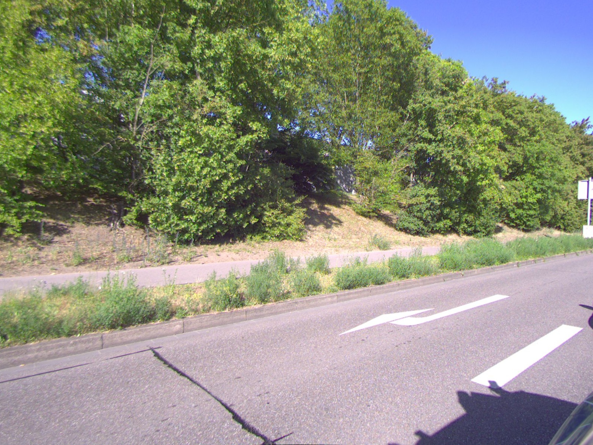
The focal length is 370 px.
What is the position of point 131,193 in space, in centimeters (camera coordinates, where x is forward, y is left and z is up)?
(1072, 479, 82)

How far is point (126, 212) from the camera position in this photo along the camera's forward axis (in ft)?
34.3

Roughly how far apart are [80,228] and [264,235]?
5404mm

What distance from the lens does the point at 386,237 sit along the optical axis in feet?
53.2

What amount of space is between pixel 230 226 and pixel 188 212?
1.61 metres

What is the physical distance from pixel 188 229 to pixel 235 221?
1592 mm

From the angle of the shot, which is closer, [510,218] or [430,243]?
[430,243]

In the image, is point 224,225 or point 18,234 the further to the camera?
point 224,225

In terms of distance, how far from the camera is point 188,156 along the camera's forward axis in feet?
34.4

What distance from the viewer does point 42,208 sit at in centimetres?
1000

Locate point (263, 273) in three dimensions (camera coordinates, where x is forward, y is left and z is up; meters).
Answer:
(7.02, 0.62, -0.93)

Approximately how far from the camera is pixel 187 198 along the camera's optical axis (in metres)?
9.80

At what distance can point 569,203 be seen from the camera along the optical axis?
32662 millimetres

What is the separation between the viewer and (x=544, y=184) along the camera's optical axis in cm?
2657

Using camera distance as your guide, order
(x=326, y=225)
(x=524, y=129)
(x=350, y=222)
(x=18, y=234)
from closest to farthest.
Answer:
(x=18, y=234) → (x=326, y=225) → (x=350, y=222) → (x=524, y=129)

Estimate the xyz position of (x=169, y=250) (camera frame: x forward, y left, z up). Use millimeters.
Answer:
(9806, 3365, -728)

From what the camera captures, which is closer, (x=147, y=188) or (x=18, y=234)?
(x=18, y=234)

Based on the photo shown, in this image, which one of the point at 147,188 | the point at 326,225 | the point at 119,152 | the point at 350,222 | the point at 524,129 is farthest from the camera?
the point at 524,129

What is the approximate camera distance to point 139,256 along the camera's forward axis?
914 centimetres

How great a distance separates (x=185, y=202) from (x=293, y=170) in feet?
24.4

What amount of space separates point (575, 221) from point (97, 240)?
3986 cm

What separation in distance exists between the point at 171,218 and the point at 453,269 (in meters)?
7.84

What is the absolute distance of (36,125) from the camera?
783 centimetres
